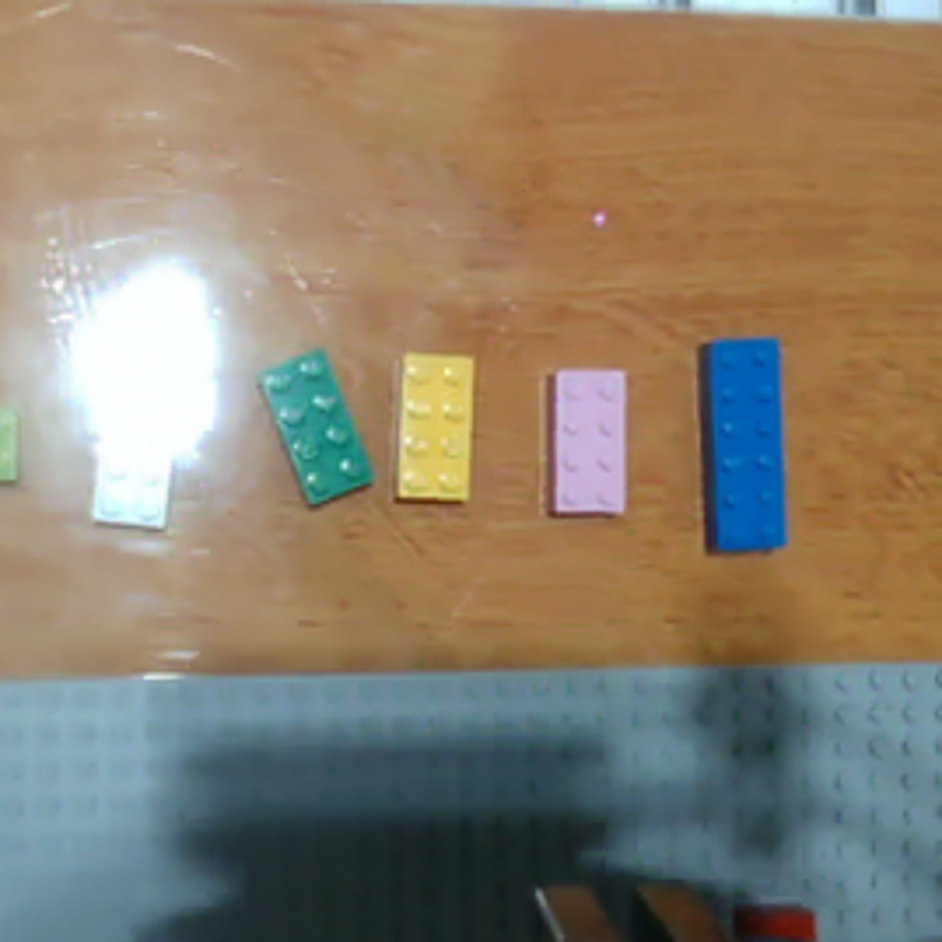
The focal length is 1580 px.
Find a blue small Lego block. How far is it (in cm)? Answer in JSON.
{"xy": [740, 418], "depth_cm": 35.8}
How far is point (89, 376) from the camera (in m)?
0.352
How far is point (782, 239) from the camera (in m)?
0.370
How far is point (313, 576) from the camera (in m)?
0.359
